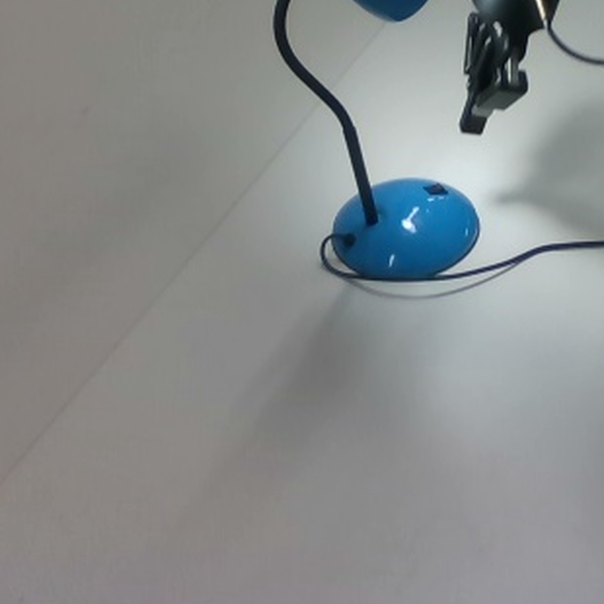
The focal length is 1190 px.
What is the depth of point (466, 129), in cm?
108.9
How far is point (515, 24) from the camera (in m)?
0.998
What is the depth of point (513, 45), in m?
1.010
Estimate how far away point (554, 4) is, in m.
1.005
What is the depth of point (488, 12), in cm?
100.0
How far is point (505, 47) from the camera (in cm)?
100.8
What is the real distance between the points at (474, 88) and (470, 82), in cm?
1.5
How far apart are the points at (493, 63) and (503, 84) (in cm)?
3.3
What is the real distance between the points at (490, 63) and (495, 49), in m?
0.017
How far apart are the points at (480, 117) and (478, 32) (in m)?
0.080
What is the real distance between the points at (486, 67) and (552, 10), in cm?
7.9
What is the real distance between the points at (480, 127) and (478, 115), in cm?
1.4
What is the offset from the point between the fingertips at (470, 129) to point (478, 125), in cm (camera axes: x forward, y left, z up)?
-1.7, -0.7, 0.3
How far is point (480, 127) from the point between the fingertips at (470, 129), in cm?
1.9
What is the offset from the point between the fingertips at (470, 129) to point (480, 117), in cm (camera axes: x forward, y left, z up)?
-2.4, -0.9, 1.0
